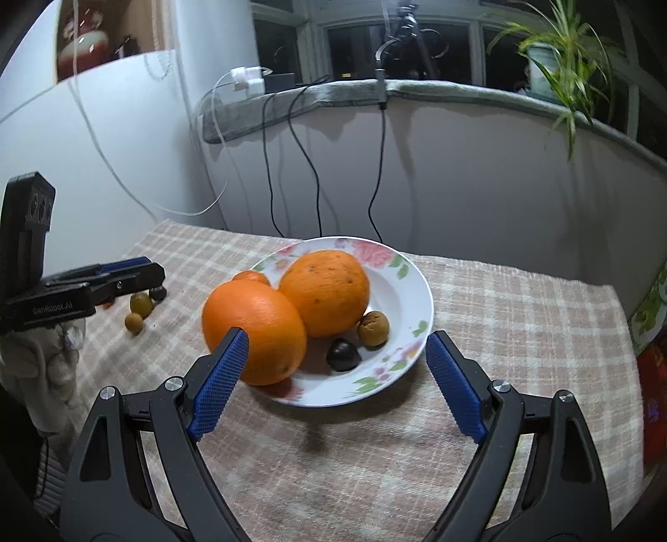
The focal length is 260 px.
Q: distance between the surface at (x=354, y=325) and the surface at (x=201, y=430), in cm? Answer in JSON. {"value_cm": 15}
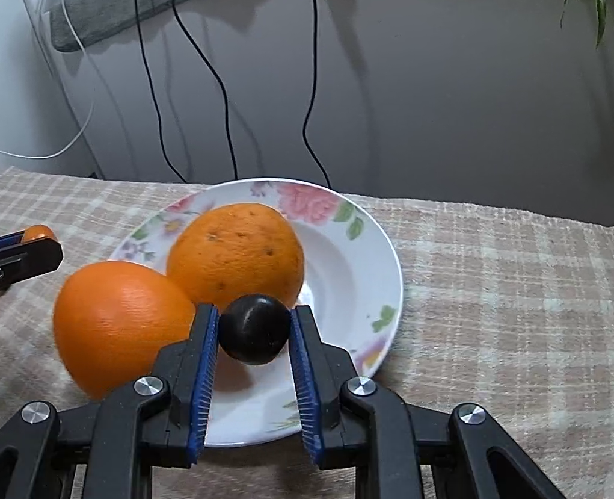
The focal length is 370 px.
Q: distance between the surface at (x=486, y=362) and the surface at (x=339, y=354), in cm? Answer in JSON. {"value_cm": 13}
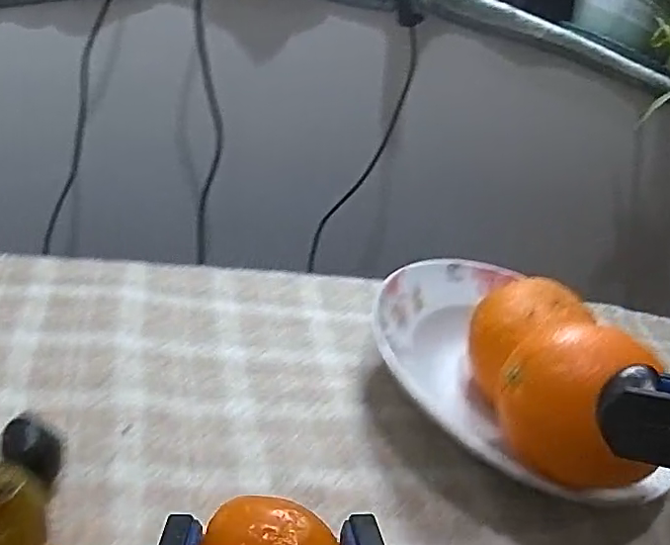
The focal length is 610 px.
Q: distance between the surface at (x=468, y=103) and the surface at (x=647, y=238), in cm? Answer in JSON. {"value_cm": 32}
